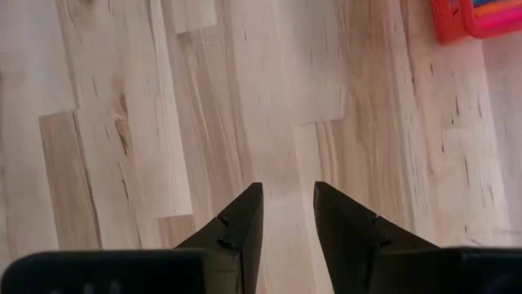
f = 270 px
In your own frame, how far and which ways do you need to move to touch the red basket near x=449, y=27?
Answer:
right 10.3 cm; up 6.9 cm; forward 8.4 cm
